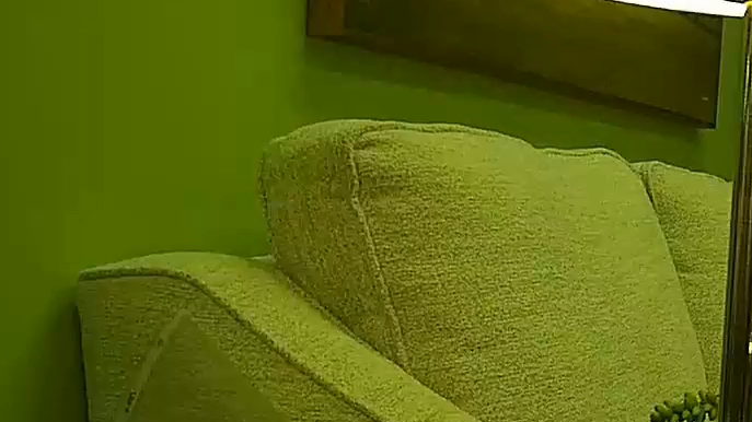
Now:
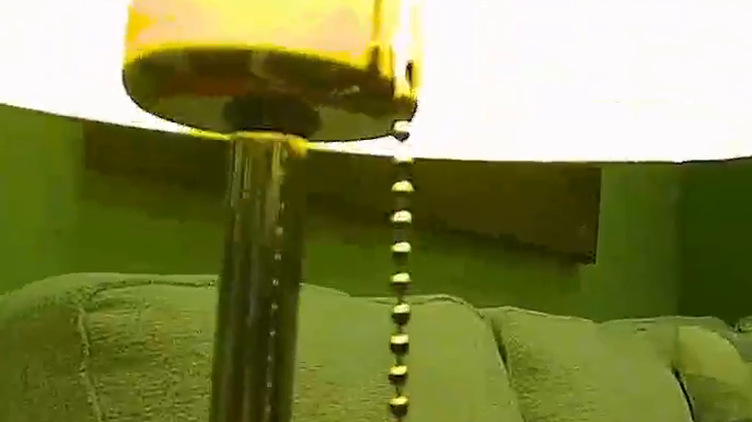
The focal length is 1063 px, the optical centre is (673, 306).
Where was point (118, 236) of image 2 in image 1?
[335, 95]
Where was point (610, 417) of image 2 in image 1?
hidden
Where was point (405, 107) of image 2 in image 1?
out of view
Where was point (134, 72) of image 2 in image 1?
out of view
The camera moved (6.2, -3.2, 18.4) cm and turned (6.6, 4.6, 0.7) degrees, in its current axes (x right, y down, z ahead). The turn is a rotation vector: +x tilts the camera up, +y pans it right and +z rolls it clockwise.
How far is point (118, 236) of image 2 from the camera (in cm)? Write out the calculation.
Same point in image 1: (335, 95)
Lens distortion: too large to triangulate
Estimated depth ≈ 107.6 cm
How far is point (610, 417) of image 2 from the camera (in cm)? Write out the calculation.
Same point in image 1: hidden, so can't triangulate
Estimated depth ≈ 151.9 cm
